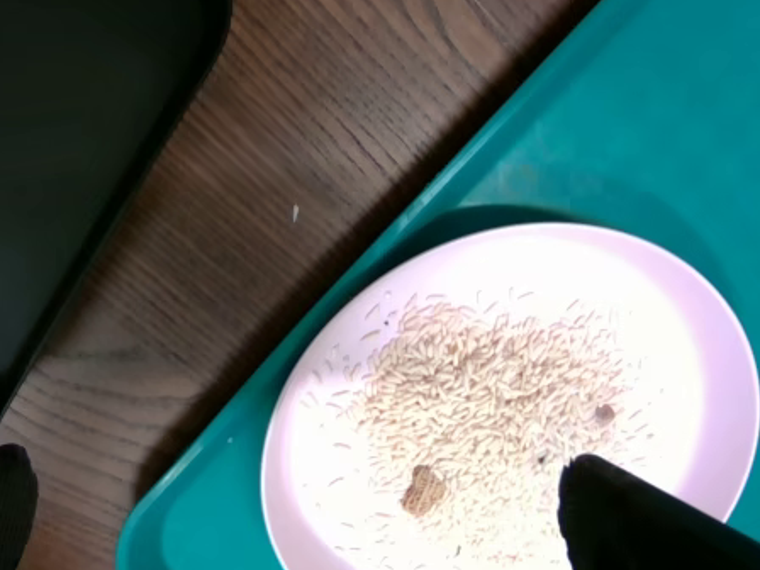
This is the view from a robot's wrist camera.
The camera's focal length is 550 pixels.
Which way should the end effector shift to line up with the bowl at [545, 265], left or right?
A: left B: right
B: right
remaining gripper advance to the bowl?
A: 102 mm B: 166 mm
A: 102 mm
